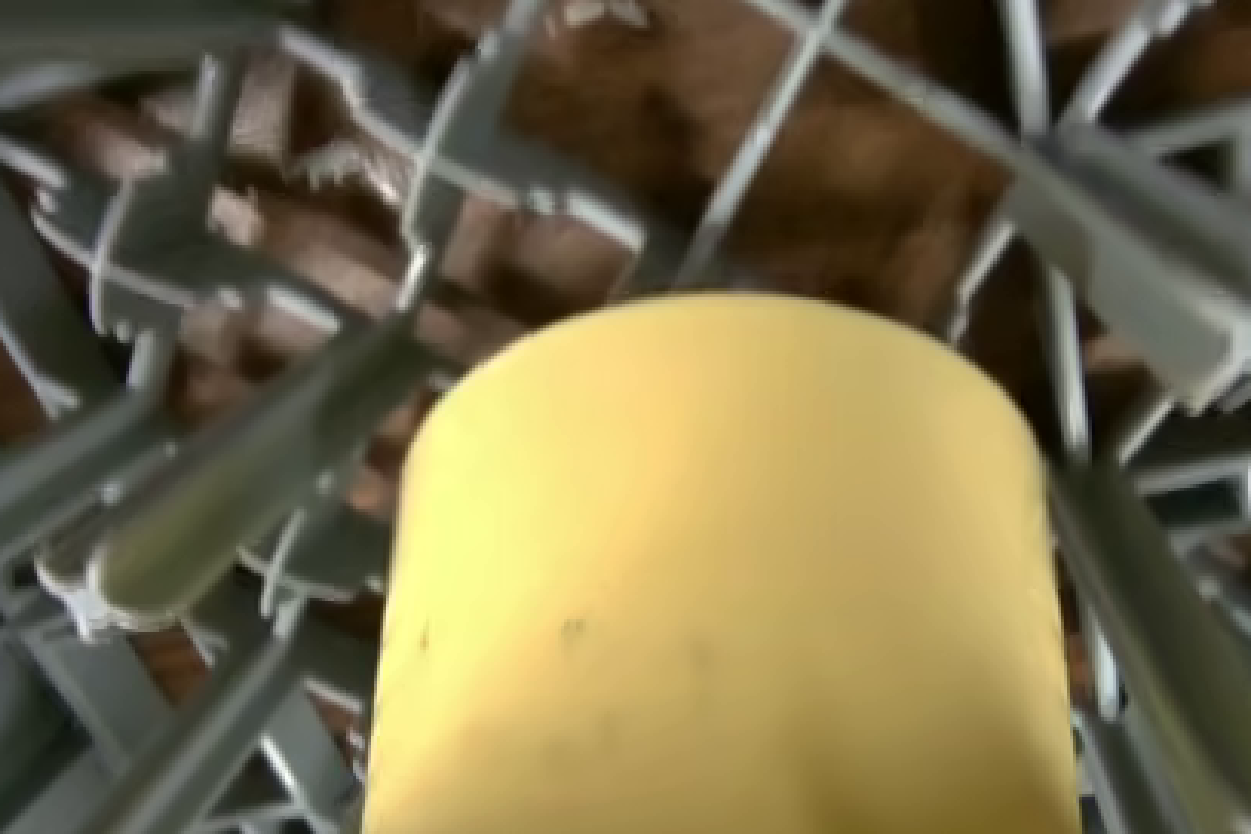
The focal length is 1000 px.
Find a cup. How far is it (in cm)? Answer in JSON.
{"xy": [728, 676], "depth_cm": 7.2}
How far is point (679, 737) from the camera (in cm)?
7.0
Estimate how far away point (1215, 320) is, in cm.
7.4
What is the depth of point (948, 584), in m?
0.080
